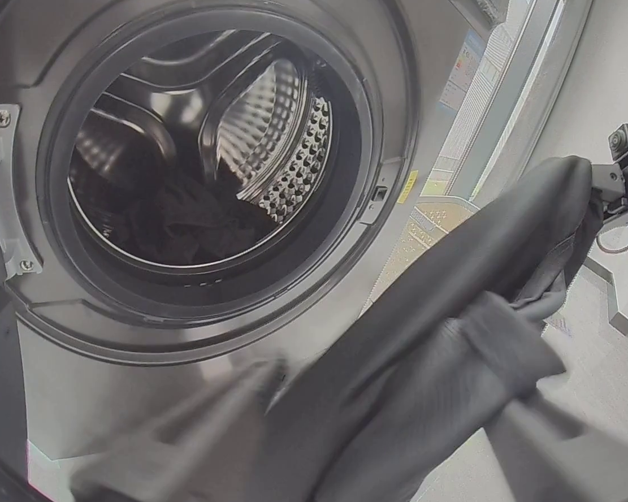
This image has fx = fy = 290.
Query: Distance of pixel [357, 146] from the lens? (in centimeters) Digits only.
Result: 31
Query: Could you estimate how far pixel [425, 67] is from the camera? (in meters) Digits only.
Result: 0.27
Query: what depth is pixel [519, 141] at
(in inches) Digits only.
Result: 66
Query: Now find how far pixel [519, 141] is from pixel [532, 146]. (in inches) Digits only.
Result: 6
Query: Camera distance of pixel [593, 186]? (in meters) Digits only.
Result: 0.17
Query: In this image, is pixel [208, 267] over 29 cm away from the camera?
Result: Yes
